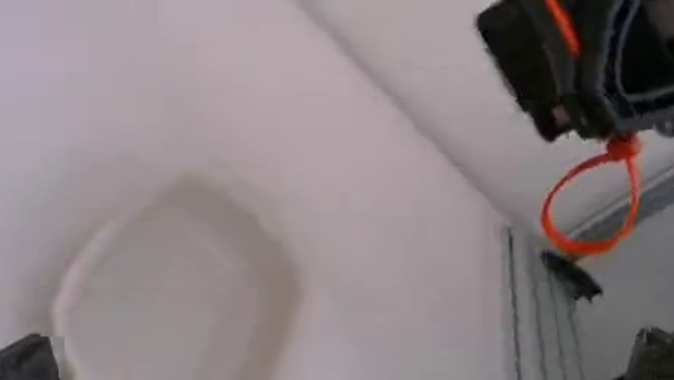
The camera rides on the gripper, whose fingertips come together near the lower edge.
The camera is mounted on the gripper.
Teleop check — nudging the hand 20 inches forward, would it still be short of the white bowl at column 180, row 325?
no
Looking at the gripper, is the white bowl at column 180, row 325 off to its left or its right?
left
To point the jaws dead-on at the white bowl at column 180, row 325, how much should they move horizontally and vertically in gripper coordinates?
4.2 inches left / 7.9 inches down
